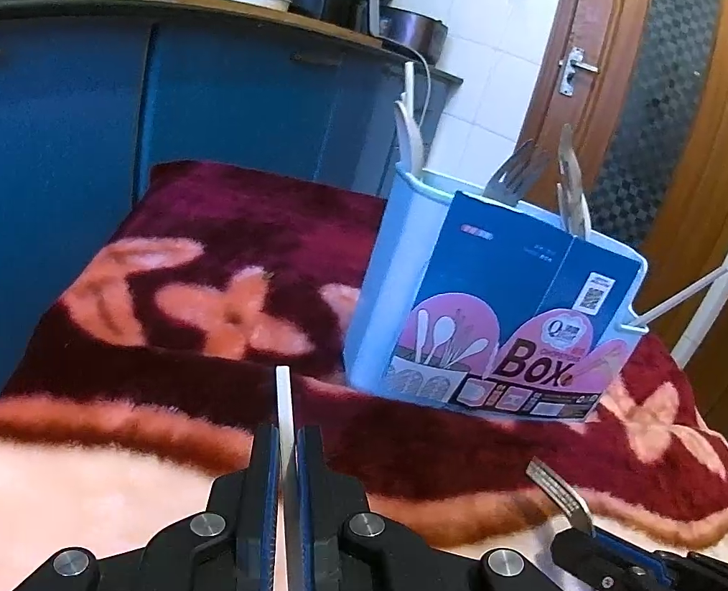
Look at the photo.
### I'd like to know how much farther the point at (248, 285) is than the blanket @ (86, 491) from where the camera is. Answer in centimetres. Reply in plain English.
The front-to-back separation from the blanket @ (86, 491) back to the point at (248, 285) is 15.4 centimeters.

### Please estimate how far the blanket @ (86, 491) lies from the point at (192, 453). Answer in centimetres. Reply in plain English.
The real-world distance between the blanket @ (86, 491) and the point at (192, 453) is approximately 4.9 centimeters.

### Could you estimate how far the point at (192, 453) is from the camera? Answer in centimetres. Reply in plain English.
The camera sees the point at (192, 453) at a depth of 16.9 centimeters.

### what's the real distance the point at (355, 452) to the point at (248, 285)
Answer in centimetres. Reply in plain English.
Straight-line distance, the point at (355, 452) to the point at (248, 285): 14.4 centimeters.

